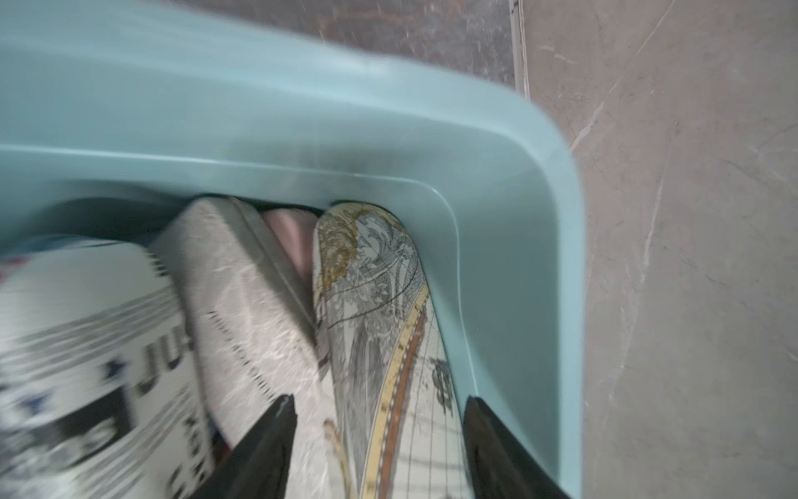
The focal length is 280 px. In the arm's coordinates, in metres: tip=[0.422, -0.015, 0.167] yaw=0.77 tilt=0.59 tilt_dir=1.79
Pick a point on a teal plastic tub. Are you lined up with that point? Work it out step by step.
Teal plastic tub: pixel (159, 104)
Where the gripper would land: (369, 384)
Offset right in the picture: about -0.061 m
Offset up in the picture: about 0.082 m
Picture right, in the arm's axes = (cos(yaw), sin(yaw)) = (cos(0.77), sin(0.77)) = (0.718, 0.696)
Picture up, in the arm's axes = (-sin(yaw), cos(yaw)) = (-0.696, 0.718)
Move = offset right * picture right + offset up * picture up = -0.061 * (0.718, 0.696) + 0.082 * (-0.696, 0.718) = (-0.101, 0.016) m
Target = tip + move = (0.422, -0.015) + (-0.101, 0.016) = (0.321, 0.001) m
Length of the move = sqrt((-0.101)^2 + 0.016^2) = 0.102 m
Lined up (within 0.02 m)? 0.102 >= 0.02, so no
